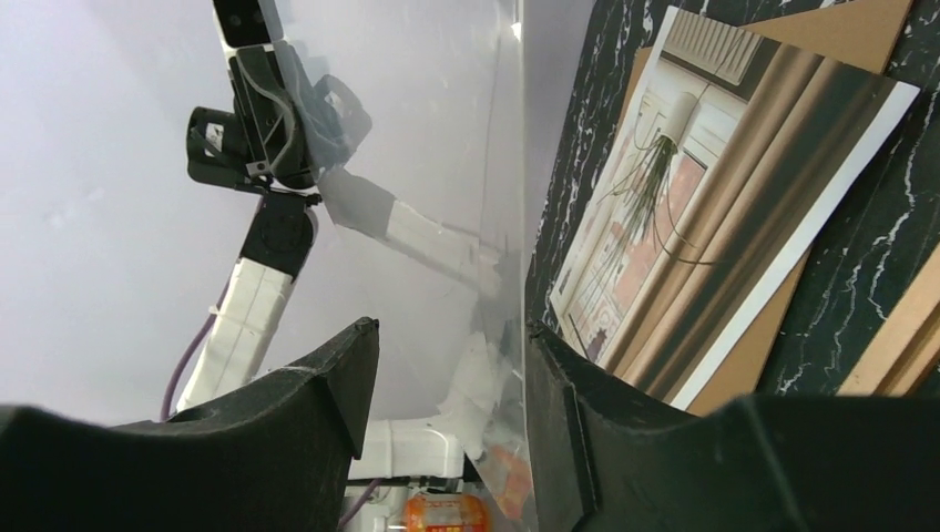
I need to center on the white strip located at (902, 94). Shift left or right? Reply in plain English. To bring the tool in line with the white strip located at (902, 94), nudge it right.
